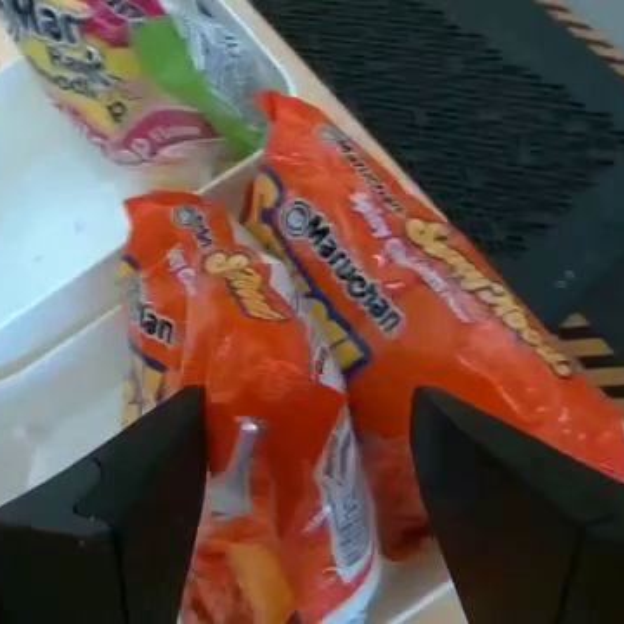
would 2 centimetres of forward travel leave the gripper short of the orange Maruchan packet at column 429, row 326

Yep.

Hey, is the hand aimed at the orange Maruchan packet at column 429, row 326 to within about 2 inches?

Yep.

